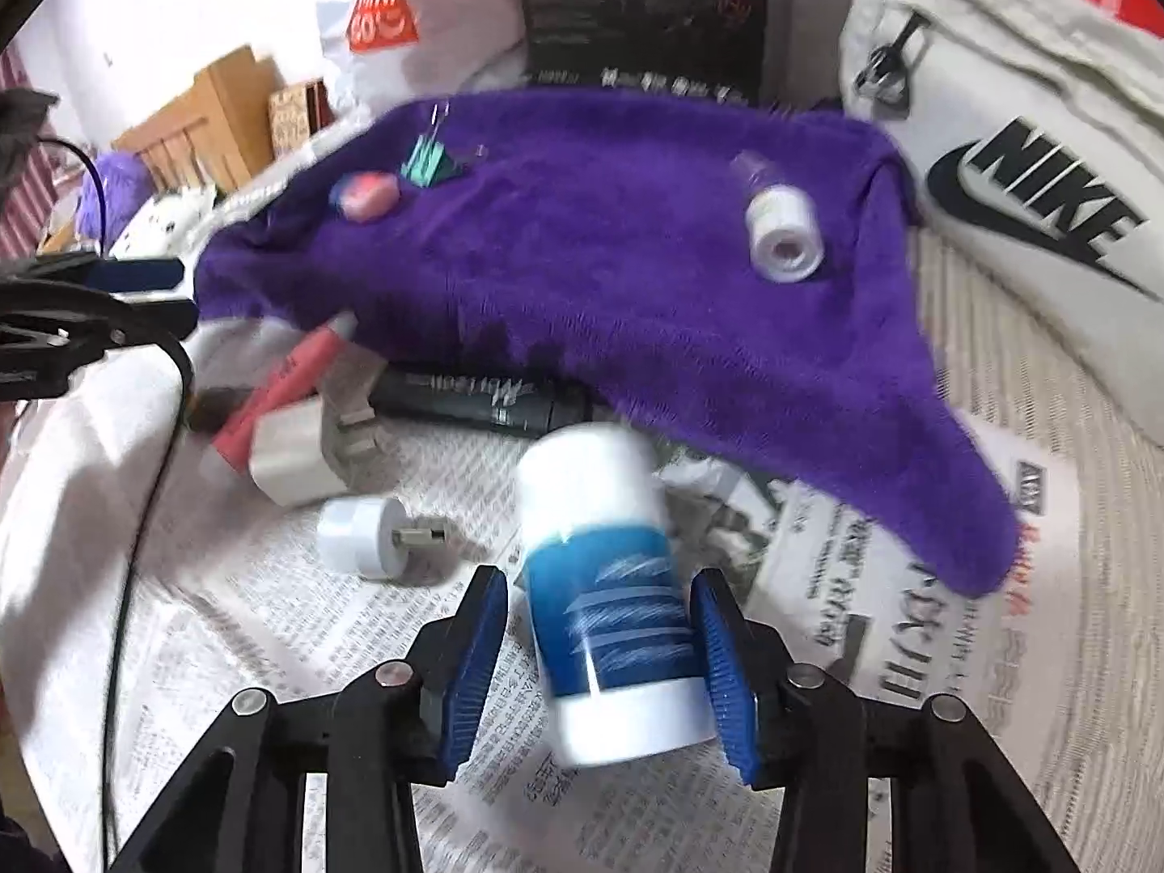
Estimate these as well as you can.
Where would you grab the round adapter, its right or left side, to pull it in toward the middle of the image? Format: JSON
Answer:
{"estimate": "right"}
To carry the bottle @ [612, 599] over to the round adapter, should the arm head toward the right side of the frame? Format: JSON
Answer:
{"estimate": "no"}
